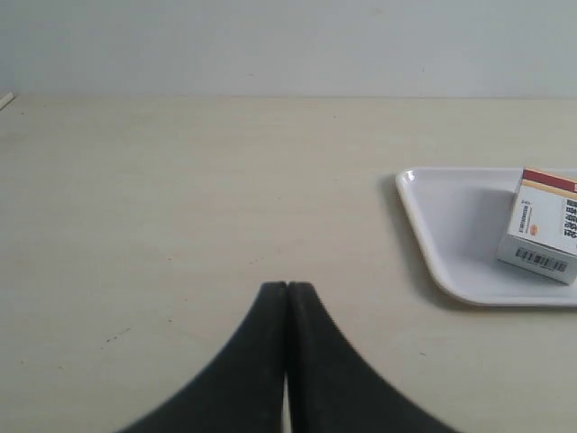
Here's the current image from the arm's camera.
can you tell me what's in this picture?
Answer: a mostly empty light wooden table with a small printed box sitting in a pale tray on the right, and a dark gripper poking in from the bottom.
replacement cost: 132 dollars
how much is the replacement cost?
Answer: 132 dollars
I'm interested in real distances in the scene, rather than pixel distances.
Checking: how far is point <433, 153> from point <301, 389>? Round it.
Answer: The segment joining point <433, 153> and point <301, 389> has a length of 0.50 meters.
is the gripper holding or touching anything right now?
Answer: no, nothing
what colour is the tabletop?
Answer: light tan
